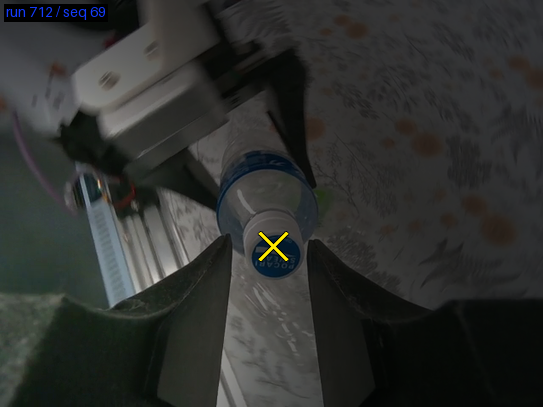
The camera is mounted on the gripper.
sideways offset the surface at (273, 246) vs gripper right 0.2 centimeters
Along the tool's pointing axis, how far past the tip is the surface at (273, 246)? 0.6 centimeters
